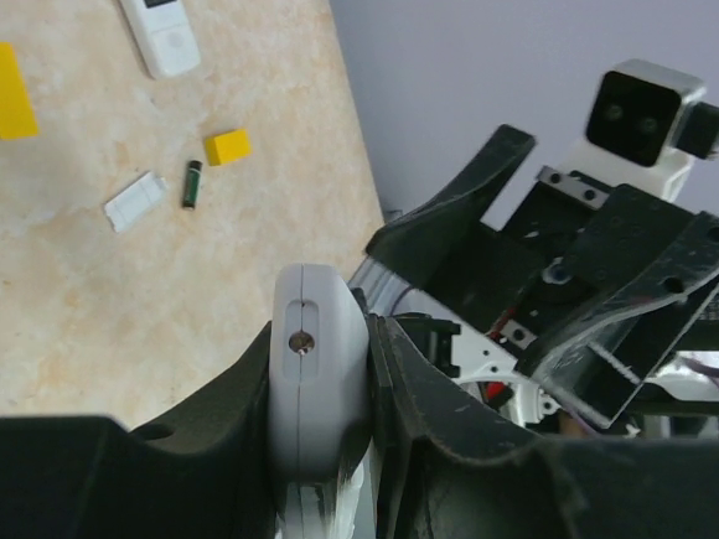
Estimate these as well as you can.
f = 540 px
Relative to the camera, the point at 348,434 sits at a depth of 0.10 m.
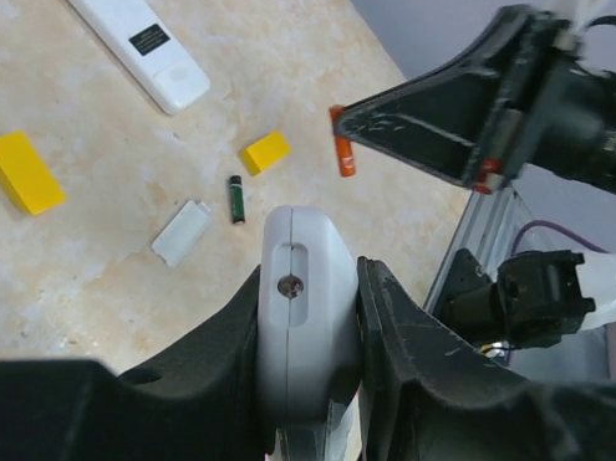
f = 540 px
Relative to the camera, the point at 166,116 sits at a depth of 0.44 m.
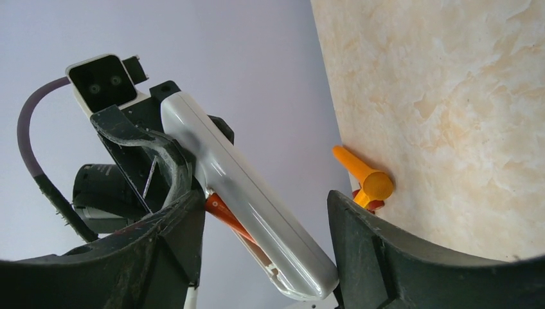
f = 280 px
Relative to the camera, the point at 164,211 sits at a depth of 0.11 m.
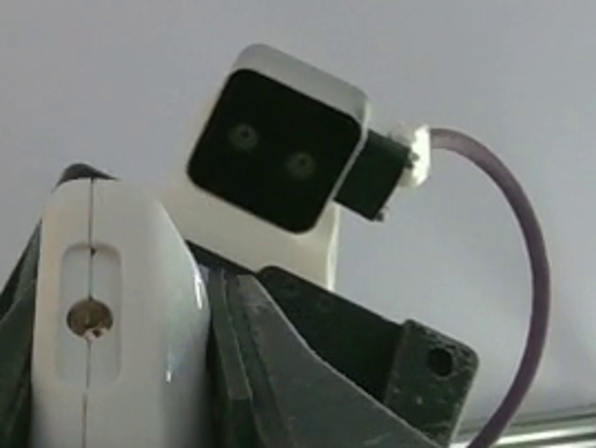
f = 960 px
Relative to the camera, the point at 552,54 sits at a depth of 0.88 m.
